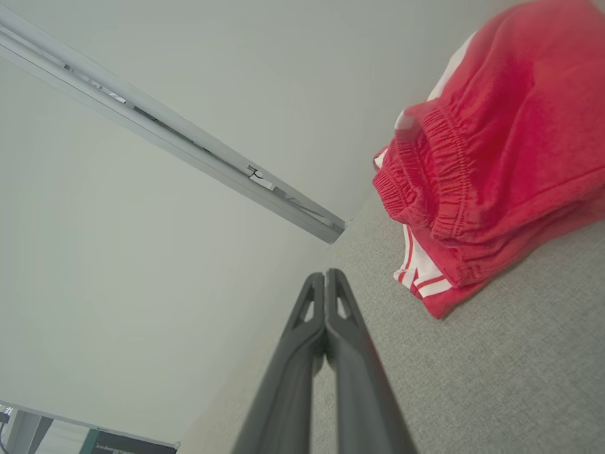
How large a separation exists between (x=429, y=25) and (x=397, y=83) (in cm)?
11.1

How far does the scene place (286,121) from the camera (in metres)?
0.657

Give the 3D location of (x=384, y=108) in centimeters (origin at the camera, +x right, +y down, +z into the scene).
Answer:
(16.8, -24.4, 64.8)

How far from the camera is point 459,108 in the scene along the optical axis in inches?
8.49

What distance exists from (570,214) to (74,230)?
875 mm

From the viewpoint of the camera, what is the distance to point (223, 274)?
30.65 inches

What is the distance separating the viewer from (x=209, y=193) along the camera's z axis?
709 mm

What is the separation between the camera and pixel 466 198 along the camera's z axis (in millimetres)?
203

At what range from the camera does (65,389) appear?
2.927 feet

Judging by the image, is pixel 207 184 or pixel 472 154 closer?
pixel 472 154

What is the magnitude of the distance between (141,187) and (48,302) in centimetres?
40.5

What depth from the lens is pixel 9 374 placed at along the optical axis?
860mm

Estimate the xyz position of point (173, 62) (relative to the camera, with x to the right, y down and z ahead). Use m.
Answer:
(-0.241, -0.307, 0.615)

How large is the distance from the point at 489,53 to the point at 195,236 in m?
0.665

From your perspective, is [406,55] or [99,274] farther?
[99,274]

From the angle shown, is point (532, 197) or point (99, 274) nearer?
point (532, 197)

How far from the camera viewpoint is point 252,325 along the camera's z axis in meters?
0.837
